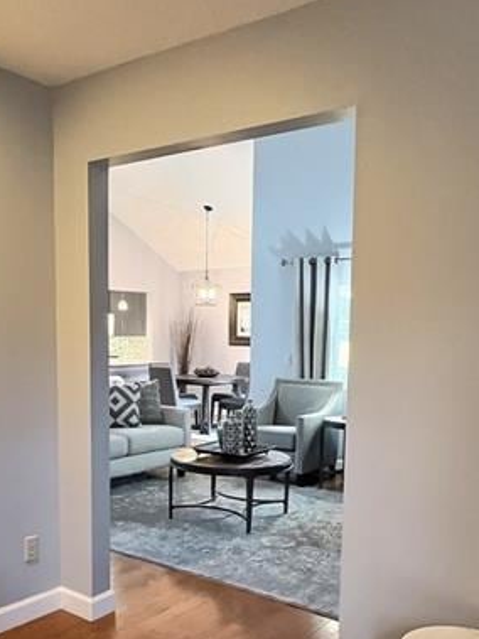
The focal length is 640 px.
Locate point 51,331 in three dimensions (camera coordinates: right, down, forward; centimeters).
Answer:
(-90, 7, 302)

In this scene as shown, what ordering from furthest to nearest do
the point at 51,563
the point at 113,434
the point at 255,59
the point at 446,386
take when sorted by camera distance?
the point at 113,434 → the point at 51,563 → the point at 255,59 → the point at 446,386

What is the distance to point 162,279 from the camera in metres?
10.4

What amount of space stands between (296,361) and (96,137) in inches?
195

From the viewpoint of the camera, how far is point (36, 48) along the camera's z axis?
8.65 ft

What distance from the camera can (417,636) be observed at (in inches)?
70.3

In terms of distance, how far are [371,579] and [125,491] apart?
362 cm

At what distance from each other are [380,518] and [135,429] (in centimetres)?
398

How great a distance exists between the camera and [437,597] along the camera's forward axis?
1989mm

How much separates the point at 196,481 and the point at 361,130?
13.8ft

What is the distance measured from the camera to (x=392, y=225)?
7.03ft

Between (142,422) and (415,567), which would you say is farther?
(142,422)

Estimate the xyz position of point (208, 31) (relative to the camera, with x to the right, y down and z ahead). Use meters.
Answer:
(-0.12, -1.03, 2.52)

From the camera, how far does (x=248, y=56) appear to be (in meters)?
2.47

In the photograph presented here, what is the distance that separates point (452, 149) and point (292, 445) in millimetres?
4226

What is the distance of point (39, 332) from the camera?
2967mm

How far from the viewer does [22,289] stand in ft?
9.51

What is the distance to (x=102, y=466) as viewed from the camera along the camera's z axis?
9.77ft

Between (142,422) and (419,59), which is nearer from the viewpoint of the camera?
(419,59)

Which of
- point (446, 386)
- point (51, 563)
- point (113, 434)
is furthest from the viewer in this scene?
point (113, 434)

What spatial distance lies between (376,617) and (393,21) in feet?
6.31

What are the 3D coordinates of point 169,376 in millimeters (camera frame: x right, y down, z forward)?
(-796, 669, 7143)

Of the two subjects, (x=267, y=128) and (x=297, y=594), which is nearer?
(x=267, y=128)
